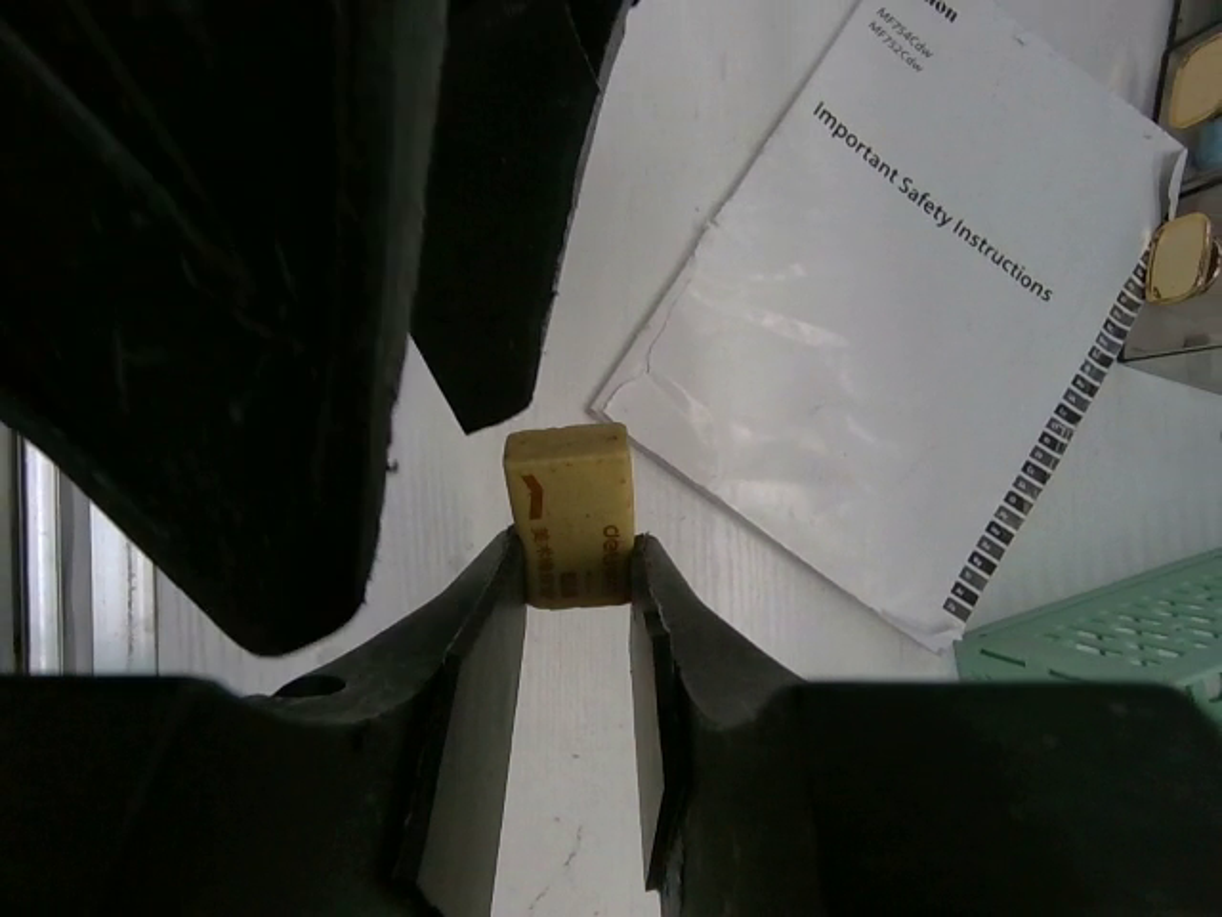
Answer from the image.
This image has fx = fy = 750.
(1) is the small yellowish eraser too wide for a gripper opening of 4 centimeters?
Solution: No
(2) Judging by the photo, is the booklet more to the left or more to the right than the small yellowish eraser?
Solution: right
(3) The small yellowish eraser stays put; to reach it, must the booklet move farther from the camera or closer to it?
Solution: closer
